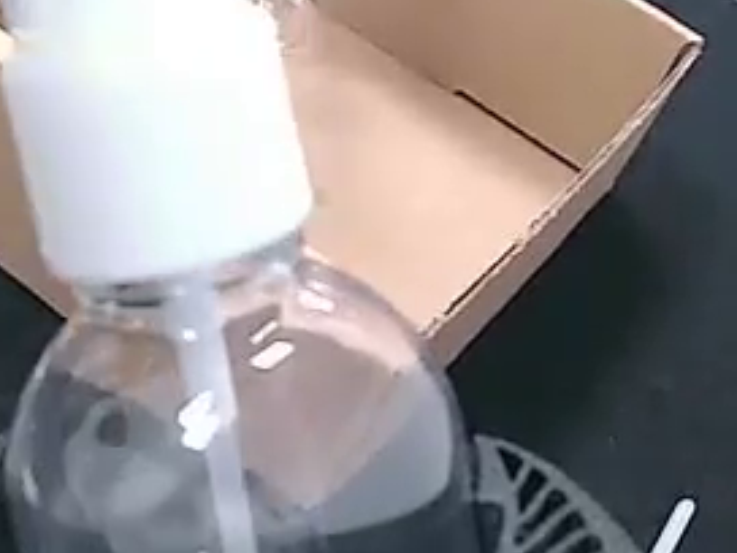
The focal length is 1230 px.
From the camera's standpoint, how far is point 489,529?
4.36 inches

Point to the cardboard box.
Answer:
(554,166)

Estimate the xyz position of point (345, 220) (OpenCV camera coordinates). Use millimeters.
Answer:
(-5, -13, 286)

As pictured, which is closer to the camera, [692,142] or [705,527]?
[705,527]

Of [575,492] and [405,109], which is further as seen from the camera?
[405,109]

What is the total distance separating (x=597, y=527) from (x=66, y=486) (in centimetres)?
4.6

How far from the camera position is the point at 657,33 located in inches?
11.72

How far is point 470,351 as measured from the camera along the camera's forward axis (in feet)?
0.89

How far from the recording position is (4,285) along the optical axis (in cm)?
24.5

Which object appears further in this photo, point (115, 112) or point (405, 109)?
point (405, 109)

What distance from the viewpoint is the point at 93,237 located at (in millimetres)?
96

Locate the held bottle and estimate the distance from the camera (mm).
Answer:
[231,437], 102 mm

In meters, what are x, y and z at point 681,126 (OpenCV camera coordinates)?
(0.087, -0.042, 0.351)

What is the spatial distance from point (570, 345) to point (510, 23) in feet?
0.29

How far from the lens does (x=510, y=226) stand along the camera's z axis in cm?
30.2

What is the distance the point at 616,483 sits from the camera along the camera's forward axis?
25.9 centimetres

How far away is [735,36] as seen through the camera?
0.39 meters

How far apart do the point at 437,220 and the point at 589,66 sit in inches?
2.23

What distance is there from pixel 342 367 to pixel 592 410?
0.568ft
